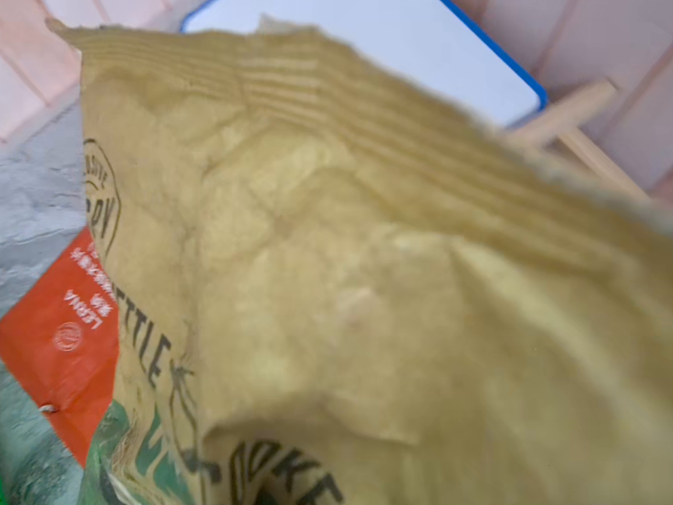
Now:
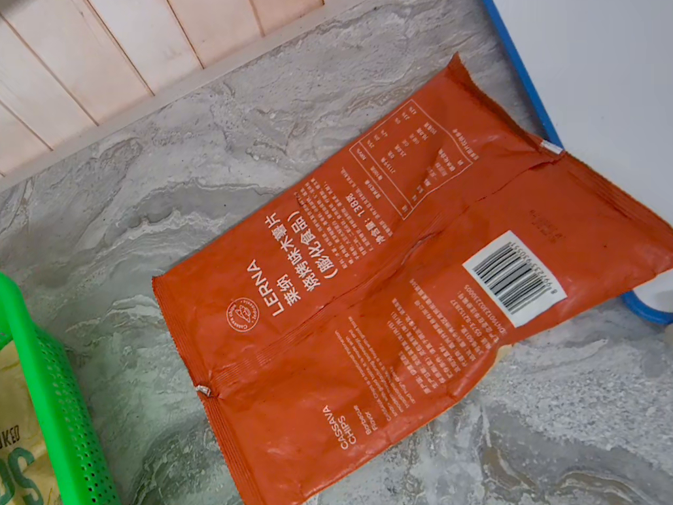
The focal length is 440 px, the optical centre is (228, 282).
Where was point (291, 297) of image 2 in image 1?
[104, 310]
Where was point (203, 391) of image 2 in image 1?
[47, 410]
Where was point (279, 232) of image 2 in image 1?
[84, 262]
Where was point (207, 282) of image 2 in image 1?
[34, 320]
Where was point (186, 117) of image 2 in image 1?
out of view
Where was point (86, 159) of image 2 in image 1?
out of view
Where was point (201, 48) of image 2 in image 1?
out of view
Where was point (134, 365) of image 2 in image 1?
out of view
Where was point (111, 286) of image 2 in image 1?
out of view
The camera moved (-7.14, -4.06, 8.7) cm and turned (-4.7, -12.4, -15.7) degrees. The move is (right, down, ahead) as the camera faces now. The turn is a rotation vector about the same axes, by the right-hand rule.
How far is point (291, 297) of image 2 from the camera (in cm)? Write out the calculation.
In image 1: (104, 310)
Lens distortion: small
Without the rotation = (104, 310) rotated by (4.7, 12.4, 15.7) degrees = (203, 253)
Parallax in x = 203 - 291 = -88 px
Pixels from centre = 203 - 228 = -25 px
Depth = (focal length * move right - pixels from centre * move ahead) / parallax = (440 * (-7.14) - (-25) * 8.7) / (-88) = (-3141.6 - (-217.5)) / (-88) = -2924.1 / (-88) = 33.2 cm
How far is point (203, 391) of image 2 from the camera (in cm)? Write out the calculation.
In image 1: (47, 410)
Lens distortion: small, but non-square pixels can throw off triangulation
Depth ~ 33.4 cm
